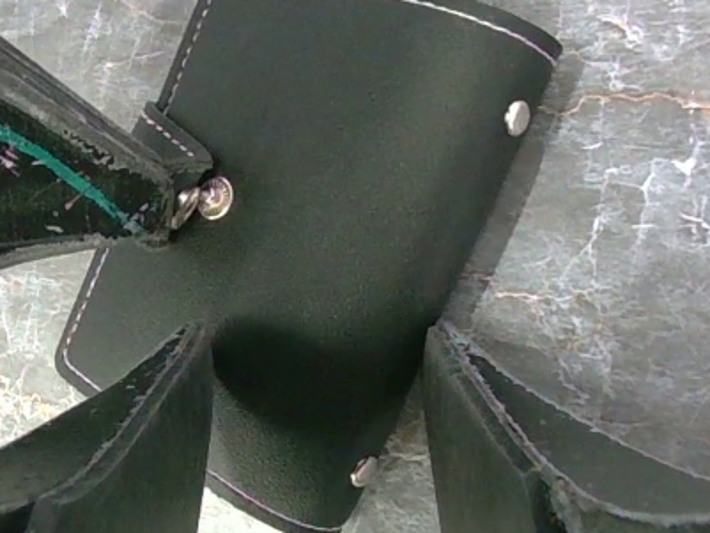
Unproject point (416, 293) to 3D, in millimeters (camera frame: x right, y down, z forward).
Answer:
(11, 5, 145)

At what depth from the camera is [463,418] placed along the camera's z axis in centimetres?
10.3

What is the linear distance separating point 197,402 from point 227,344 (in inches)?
1.33

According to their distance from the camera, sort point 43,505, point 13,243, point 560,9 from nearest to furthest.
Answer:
point 43,505 → point 13,243 → point 560,9

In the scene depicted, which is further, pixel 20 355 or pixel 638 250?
pixel 20 355

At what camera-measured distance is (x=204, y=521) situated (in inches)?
6.73

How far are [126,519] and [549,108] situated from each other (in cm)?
11.1

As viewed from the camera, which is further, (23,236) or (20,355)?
(20,355)

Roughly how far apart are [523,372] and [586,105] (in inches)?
2.08

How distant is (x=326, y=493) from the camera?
14.9 centimetres

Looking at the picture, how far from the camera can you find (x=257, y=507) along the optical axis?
0.501ft

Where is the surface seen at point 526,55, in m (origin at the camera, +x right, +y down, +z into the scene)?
(0.031, -0.039, 0.141)

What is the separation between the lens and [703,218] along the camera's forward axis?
139 millimetres

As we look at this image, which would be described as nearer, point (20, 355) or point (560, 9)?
point (560, 9)

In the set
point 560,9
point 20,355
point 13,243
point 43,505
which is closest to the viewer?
point 43,505

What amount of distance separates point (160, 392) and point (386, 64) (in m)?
0.078

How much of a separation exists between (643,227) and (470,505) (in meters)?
0.070

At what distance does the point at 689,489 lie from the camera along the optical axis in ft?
0.239

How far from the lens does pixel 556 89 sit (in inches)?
5.94

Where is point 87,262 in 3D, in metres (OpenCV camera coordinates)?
(-0.067, -0.001, 0.190)

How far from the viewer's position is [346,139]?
0.488 ft

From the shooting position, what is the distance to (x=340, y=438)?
14.8 cm

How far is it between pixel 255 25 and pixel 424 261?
6.2cm
